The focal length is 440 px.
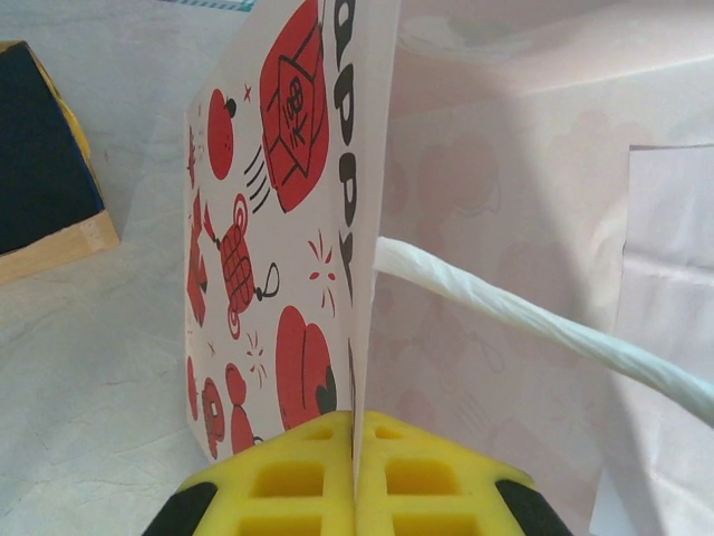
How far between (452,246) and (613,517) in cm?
13.2

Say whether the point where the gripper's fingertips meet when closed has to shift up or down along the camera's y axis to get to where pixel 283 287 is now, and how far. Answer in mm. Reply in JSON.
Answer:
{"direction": "up", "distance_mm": 31}

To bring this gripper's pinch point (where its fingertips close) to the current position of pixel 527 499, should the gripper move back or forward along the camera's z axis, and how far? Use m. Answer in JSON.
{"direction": "back", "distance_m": 0.034}

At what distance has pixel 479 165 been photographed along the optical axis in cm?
19.8

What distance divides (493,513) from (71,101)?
55.3 cm

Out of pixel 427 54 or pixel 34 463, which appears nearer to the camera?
pixel 427 54

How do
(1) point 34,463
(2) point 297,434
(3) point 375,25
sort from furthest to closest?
1. (1) point 34,463
2. (2) point 297,434
3. (3) point 375,25

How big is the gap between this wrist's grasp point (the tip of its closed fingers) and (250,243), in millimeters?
52

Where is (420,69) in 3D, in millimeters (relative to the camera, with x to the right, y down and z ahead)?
(30, -85, 186)

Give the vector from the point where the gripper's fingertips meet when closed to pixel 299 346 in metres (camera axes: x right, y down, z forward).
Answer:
(-0.012, -0.019, 0.001)

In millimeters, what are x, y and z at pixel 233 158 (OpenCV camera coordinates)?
(-32, -30, 118)

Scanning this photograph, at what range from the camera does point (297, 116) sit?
3.32 inches

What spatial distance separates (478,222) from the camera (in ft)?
0.659

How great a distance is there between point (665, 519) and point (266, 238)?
19.4cm

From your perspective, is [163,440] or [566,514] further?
[163,440]

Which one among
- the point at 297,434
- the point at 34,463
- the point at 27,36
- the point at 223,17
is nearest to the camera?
the point at 297,434

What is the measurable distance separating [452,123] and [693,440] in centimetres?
16.3

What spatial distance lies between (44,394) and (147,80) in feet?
1.156

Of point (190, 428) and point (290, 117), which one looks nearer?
point (290, 117)

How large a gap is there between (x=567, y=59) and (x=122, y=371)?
1.219ft

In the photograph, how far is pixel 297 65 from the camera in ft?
0.272

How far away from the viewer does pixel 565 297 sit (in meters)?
0.189

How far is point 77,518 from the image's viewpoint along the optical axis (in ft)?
1.011

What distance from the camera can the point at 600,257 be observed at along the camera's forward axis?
184 millimetres

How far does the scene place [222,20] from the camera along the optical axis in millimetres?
576

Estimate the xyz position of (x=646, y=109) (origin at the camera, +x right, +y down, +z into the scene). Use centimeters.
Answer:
(12.0, -6.4, 17.5)

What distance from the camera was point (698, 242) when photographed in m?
0.167
